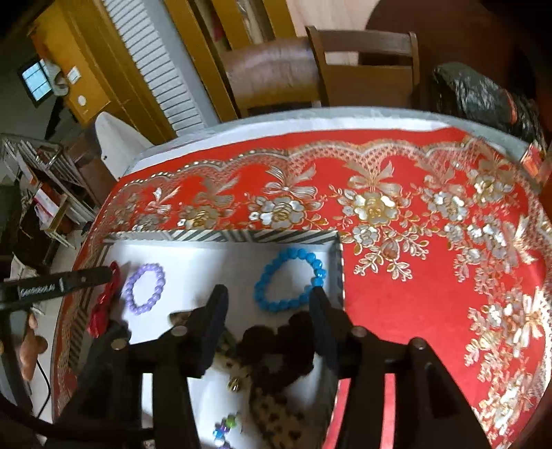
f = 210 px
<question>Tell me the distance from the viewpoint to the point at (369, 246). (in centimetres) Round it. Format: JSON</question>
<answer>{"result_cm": 19}</answer>
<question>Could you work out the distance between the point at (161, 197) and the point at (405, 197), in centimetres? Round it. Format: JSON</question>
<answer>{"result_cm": 36}</answer>
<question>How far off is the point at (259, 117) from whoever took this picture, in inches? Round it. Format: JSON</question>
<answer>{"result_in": 15}</answer>
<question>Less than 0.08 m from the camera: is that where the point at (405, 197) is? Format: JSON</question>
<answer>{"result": false}</answer>
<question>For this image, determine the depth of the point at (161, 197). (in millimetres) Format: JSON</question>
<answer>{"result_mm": 325}</answer>
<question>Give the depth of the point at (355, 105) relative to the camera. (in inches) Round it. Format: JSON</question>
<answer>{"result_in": 23}</answer>
